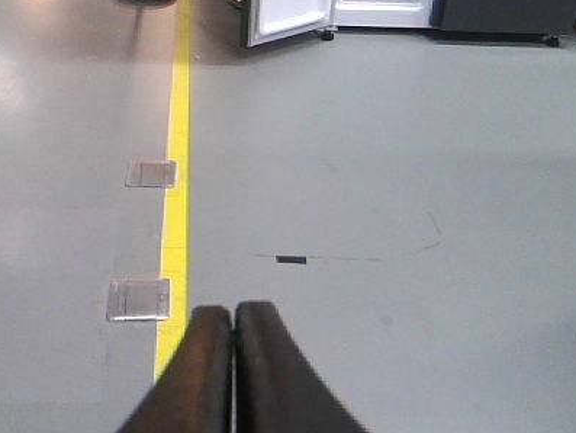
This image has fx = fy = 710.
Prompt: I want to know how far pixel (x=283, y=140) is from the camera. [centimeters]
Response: Roughly 192 centimetres.

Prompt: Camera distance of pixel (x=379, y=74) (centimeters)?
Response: Roughly 229 centimetres.

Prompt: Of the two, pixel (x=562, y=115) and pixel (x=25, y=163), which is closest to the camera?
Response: Pixel (x=25, y=163).

